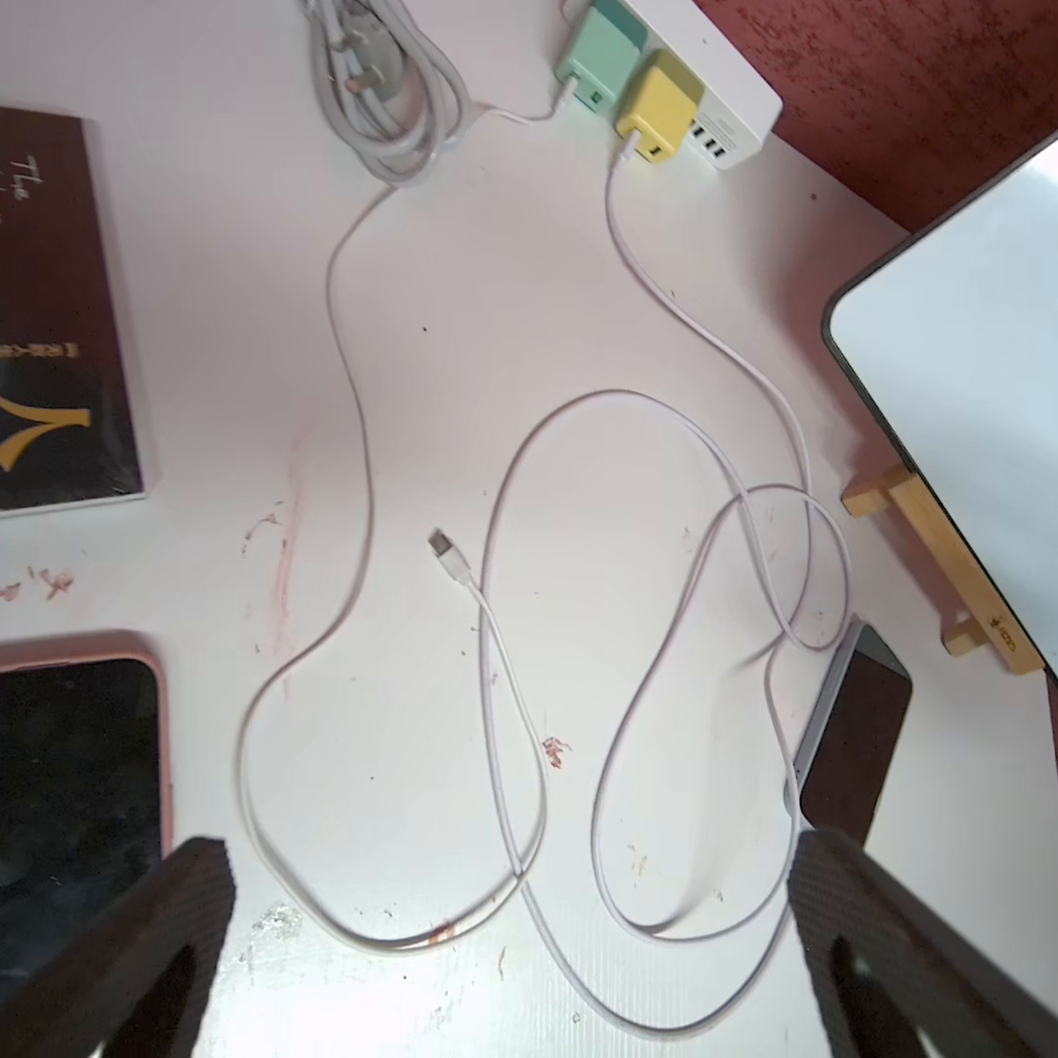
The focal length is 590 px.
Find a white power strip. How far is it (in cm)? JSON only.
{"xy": [724, 84], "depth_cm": 39.6}
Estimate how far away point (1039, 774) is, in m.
0.545
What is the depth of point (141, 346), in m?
0.249
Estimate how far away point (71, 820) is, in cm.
20.9
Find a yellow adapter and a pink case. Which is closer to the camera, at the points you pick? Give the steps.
Yellow adapter: at (657, 111), depth ≈ 38.6 cm
Pink case: at (31, 823), depth ≈ 20.4 cm
Compare the depths: 20.4 < 38.6
Closer to the camera: pink case
